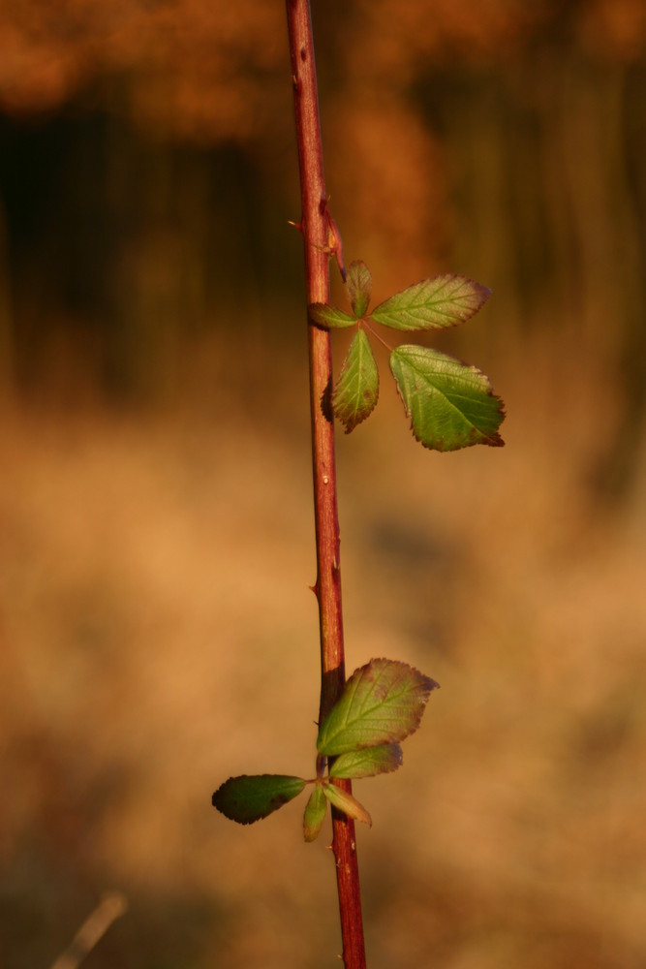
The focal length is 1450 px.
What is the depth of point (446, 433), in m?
0.38
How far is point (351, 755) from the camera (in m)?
0.39
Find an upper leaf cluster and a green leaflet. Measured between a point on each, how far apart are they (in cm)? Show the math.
Upper leaf cluster: at (414, 367), depth ≈ 39.0 cm
Green leaflet: at (376, 707), depth ≈ 38.4 cm
Offset across the image ≈ 9.1 cm
Depth offset = 39.0 - 38.4 = 0.6 cm
Total distance = √(offset across the image² + depth offset²) = √(9.1² + 0.6²) = 9.1 cm
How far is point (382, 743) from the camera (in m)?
0.38
